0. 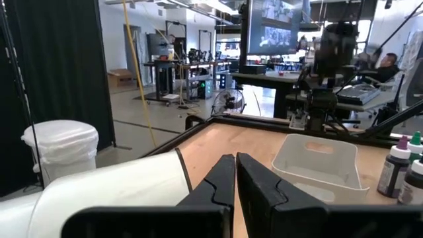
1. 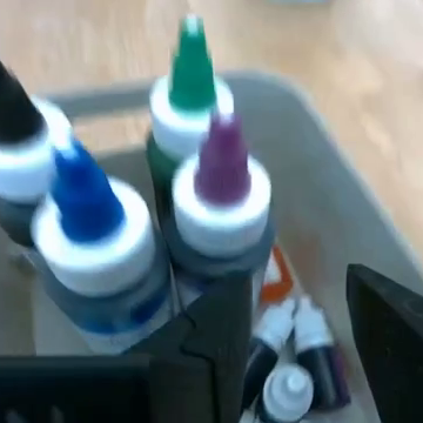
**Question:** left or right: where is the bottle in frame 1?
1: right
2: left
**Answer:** 2

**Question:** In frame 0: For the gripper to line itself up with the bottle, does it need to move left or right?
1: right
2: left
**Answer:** 1

